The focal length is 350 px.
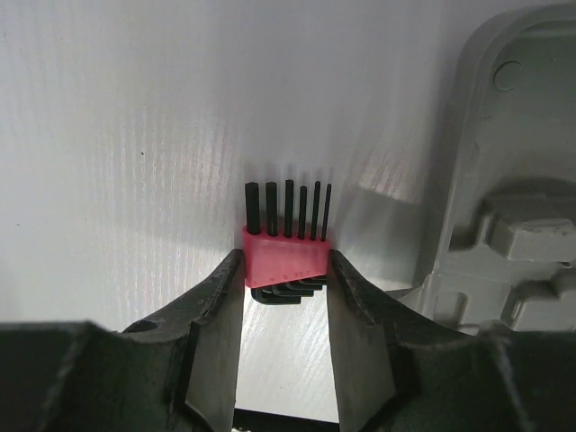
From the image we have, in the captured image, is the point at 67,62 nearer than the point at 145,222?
Yes

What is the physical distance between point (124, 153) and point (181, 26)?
4.8 centimetres

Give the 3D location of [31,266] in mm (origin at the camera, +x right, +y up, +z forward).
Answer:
(-116, -23, 155)

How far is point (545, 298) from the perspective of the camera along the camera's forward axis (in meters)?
0.139

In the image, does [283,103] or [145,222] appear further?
[145,222]

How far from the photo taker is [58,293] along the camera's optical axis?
6.47 inches

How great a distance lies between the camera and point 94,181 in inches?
5.16

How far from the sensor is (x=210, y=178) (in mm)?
130

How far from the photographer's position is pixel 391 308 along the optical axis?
0.086 metres

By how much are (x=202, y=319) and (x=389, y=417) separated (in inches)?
1.68

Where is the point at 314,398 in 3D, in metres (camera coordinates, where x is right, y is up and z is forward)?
(0.014, -0.109, 0.210)

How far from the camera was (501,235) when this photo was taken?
0.122 m

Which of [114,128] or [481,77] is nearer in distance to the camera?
[481,77]

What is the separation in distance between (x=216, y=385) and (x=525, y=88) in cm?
12.2

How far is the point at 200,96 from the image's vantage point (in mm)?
114

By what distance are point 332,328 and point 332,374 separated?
0.089 metres

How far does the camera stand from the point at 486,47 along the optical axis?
86mm

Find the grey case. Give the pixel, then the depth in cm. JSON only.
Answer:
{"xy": [504, 225], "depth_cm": 12.0}
